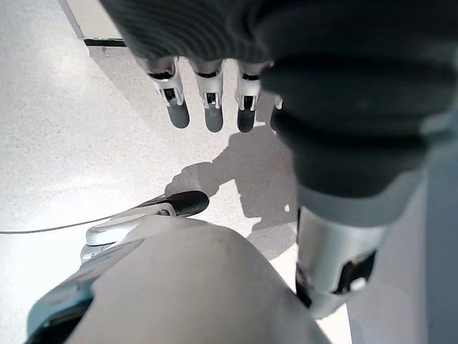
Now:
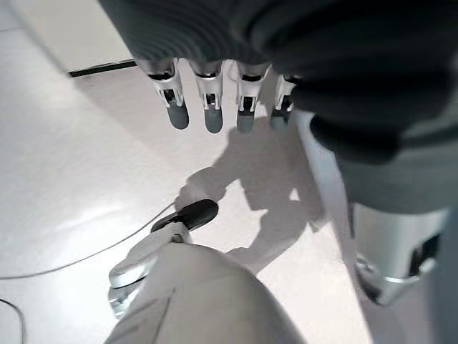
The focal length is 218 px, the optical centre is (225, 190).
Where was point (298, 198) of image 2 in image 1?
[288, 209]
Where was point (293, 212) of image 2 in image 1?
[281, 220]
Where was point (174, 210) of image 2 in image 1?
[163, 195]
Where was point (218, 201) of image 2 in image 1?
[210, 197]
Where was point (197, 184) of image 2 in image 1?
[192, 175]
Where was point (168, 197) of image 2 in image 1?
[161, 181]
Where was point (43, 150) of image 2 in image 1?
[44, 109]
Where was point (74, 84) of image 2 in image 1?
[89, 52]
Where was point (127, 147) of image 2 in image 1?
[129, 124]
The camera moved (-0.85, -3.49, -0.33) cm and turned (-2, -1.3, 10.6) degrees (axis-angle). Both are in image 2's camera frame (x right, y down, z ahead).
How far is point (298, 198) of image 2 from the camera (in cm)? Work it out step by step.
Match in image 1: (288, 209)
Lens distortion: small
Corrected for the turn = (288, 209) rotated by (2, 1.3, -10.6) degrees = (295, 189)
Shift in y = 189 - 198 = -9 px, too small to triangulate
Estimated depth ~ 70.1 cm
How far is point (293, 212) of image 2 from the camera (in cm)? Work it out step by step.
Match in image 1: (281, 220)
Lens distortion: small
Corrected for the turn = (281, 220) rotated by (2, 1.3, -10.6) degrees = (290, 201)
Shift in y = 201 - 212 = -11 px
Pixels from centre = 201 - 190 = 11 px
Depth = (focal length * move down - pixels from centre * move ahead) / shift = (218 * (-3.49) - 11 * (-0.33)) / (-11) = (-760.82 - (-3.63)) / (-11) = -757.19 / (-11) = 68.8 cm
